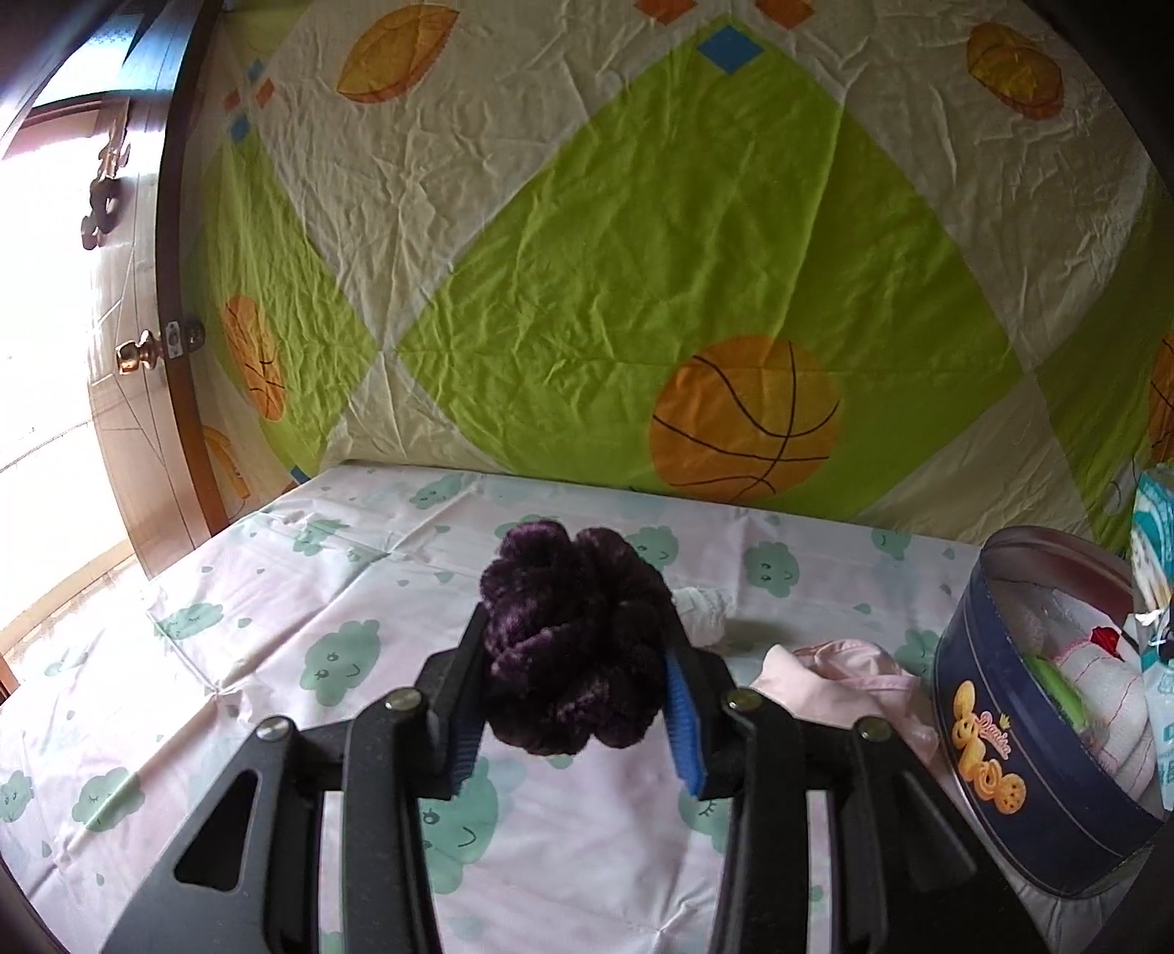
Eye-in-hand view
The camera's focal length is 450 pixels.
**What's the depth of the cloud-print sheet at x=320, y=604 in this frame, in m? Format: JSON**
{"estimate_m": 0.265}

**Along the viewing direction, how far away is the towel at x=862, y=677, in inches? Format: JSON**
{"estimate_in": 6.7}

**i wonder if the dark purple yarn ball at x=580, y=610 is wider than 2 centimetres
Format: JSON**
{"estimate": true}

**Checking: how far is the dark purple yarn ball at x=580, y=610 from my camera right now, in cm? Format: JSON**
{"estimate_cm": 9.8}

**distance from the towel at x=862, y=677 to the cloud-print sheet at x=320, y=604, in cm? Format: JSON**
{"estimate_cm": 32.5}

